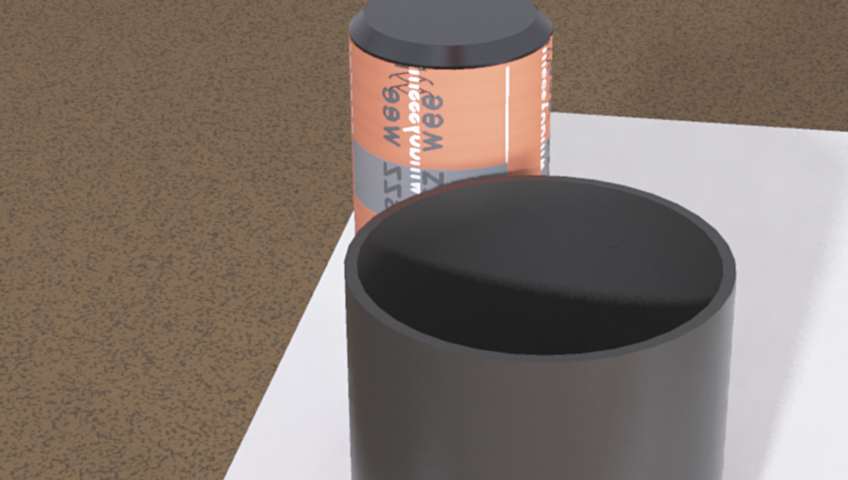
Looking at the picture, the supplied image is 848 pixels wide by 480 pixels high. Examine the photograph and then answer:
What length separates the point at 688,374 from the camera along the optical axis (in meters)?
0.446

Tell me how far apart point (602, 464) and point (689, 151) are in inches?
13.15

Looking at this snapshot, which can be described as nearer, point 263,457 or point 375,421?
point 375,421

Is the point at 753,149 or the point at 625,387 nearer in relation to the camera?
the point at 625,387

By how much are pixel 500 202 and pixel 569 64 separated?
1.129 meters

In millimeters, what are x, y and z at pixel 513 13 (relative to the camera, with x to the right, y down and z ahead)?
(23, -59, 525)

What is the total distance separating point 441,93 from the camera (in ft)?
1.667

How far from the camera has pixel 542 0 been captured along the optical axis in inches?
68.95

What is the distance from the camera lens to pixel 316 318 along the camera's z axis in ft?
2.146

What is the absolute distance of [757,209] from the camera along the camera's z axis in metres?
0.719

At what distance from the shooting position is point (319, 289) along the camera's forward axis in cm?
67.1

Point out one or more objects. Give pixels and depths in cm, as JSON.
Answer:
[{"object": "mug", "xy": [544, 300], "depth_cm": 52.2}]

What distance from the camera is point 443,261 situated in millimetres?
510

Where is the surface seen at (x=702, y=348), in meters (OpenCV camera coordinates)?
(0.061, 0.024, 0.446)

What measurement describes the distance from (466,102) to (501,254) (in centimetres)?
4.0

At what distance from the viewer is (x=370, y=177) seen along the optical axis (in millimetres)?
531

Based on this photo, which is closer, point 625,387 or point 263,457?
point 625,387

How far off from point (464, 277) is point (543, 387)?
3.45 inches
